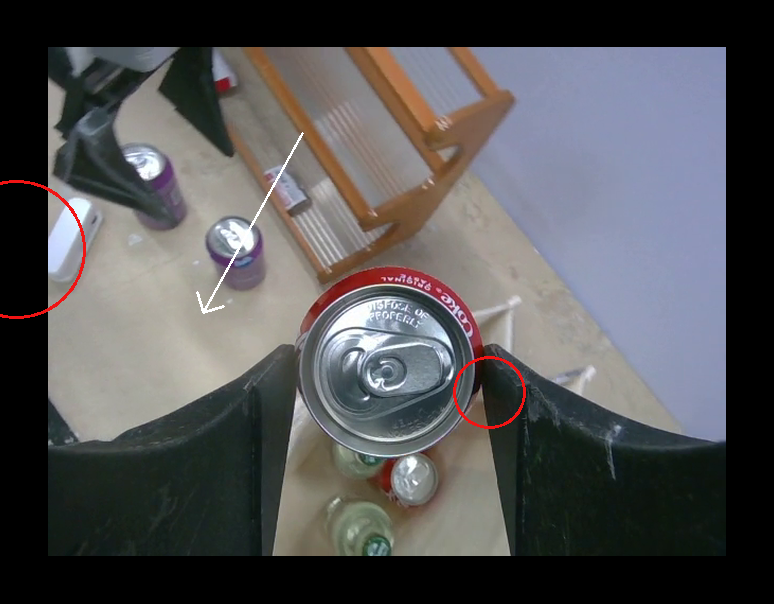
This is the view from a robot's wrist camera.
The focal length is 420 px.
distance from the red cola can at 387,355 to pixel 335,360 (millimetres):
16
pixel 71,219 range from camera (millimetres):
508
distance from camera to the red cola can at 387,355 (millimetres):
128
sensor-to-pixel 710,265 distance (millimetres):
535
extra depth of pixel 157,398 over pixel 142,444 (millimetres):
452
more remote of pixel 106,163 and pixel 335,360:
pixel 106,163
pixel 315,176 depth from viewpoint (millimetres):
661
